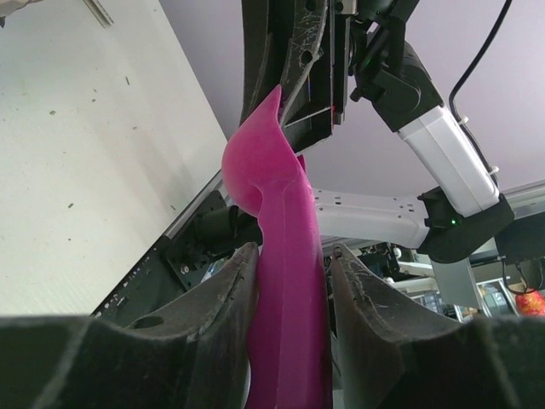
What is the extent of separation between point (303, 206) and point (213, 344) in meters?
0.08

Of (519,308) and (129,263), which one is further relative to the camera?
(519,308)

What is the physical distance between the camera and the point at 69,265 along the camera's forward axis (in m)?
0.35

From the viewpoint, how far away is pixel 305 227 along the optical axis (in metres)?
0.13

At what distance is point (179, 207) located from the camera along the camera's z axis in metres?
0.53

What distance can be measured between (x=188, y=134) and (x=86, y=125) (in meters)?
0.21

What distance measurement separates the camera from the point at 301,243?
0.13 metres

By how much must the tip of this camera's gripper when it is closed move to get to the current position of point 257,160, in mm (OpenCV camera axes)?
(-16, -38, 14)

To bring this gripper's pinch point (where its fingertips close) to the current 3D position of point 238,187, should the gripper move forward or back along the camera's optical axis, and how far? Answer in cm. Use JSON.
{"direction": "forward", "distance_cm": 2.0}

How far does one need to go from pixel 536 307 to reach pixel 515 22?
426.9cm

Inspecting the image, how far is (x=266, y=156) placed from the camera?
0.16 metres

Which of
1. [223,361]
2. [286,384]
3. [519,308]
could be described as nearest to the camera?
[223,361]

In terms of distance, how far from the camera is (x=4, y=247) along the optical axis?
305 millimetres

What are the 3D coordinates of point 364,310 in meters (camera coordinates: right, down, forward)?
(0.020, 0.023, 0.078)

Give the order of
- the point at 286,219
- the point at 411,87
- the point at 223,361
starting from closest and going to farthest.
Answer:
the point at 223,361 → the point at 286,219 → the point at 411,87

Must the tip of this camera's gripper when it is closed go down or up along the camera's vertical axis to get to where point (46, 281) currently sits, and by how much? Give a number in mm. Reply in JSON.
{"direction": "down", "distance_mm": 48}

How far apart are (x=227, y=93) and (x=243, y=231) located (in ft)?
1.25

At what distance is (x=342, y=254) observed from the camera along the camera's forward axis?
0.13m

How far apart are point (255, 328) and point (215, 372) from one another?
46 millimetres

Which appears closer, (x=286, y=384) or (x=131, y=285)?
(x=286, y=384)

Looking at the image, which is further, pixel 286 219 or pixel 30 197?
pixel 30 197

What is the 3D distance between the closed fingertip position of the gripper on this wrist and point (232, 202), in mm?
536

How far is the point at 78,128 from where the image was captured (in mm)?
409

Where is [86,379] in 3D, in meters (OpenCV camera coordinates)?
(-0.017, 0.016, 0.034)

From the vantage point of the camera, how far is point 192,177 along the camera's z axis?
585 millimetres

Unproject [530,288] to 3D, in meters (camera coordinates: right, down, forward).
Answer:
(2.963, 0.962, 3.952)
